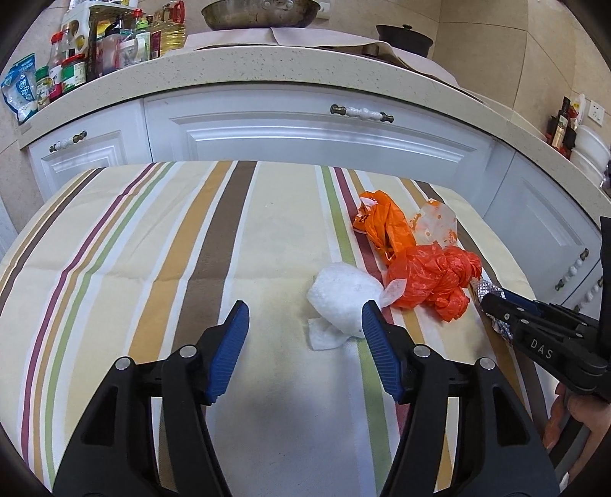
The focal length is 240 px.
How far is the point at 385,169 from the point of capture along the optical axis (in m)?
0.46

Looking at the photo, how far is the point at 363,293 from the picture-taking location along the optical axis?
0.14m

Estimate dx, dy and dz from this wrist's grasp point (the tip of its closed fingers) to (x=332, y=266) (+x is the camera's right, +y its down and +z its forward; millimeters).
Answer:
(17, -22, 20)

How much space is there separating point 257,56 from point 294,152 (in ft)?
0.63

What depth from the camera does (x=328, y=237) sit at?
225 mm

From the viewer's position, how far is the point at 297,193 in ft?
0.91

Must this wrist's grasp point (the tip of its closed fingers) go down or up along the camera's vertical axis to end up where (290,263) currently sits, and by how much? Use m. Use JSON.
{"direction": "up", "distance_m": 0.021}

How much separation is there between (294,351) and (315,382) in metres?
0.02

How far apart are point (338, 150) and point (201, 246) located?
1.070ft

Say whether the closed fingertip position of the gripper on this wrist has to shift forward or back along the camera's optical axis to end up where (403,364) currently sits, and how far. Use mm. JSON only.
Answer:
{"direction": "back", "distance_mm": 60}

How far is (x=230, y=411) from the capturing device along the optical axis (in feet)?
0.35

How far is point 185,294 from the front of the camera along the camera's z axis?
0.16 meters

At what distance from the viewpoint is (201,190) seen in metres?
0.27

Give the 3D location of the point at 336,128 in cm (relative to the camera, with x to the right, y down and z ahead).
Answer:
(5.4, -21.6, 38.8)

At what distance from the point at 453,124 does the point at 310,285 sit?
0.48 meters

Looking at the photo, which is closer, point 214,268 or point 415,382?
point 415,382

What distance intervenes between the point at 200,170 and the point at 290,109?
18.0 centimetres

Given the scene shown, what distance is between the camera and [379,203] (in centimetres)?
19.9

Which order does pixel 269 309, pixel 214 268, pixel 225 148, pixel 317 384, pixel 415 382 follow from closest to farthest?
pixel 415 382 → pixel 317 384 → pixel 269 309 → pixel 214 268 → pixel 225 148

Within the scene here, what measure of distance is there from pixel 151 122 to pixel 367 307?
0.44 meters

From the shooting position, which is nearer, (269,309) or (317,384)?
(317,384)

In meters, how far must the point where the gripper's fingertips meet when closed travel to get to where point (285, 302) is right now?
0.04

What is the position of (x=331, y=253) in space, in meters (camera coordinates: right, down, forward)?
(0.022, 0.005, 0.209)

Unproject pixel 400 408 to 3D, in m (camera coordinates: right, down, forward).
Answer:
(0.060, 0.102, 0.115)

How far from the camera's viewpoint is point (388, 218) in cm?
18.9

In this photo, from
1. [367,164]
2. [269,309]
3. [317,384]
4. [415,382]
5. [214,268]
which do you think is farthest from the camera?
[367,164]

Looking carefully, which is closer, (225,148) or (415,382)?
(415,382)
